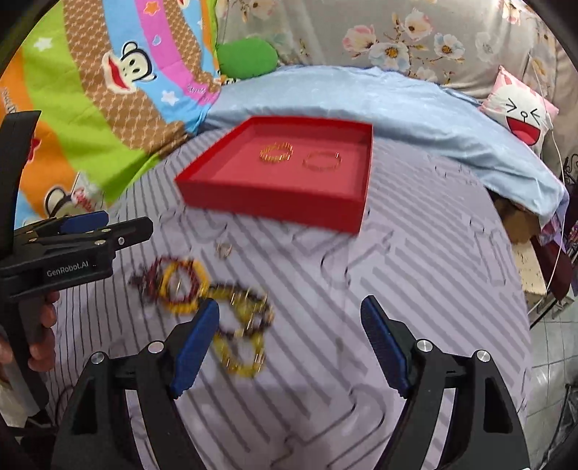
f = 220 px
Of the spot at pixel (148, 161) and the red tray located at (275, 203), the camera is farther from the spot at pixel (148, 161).
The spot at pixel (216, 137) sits 48.4 centimetres from the camera.
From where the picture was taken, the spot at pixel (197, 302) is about 19.8 centimetres away.
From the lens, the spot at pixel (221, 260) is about 23.4 centimetres away.
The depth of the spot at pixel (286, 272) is 21.7 centimetres.
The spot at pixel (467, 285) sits 17.9 centimetres from the camera.
